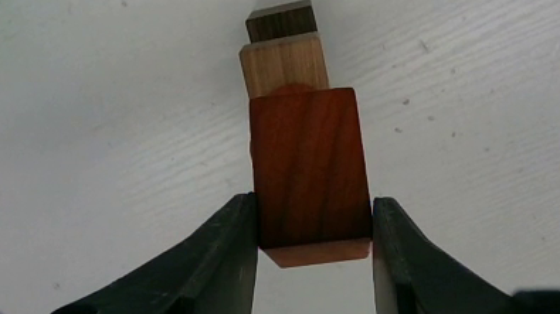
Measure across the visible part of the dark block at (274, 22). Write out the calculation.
Physical size ≈ 2.9 cm
Edges: (247, 28), (314, 14)
Size in the image = √((314 - 247)² + (28 - 14)²) = 68 px
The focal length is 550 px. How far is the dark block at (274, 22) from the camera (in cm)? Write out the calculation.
Distance = focal length · physical size / size in the image = 550 · 2.9 / 68 = 23.5 cm
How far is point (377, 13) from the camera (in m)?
0.268
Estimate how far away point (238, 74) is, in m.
0.274
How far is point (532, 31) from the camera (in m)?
0.277
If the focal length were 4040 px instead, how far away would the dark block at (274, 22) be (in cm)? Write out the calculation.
Distance = focal length · physical size / size in the image = 4040 · 2.9 / 68 = 172.3 cm
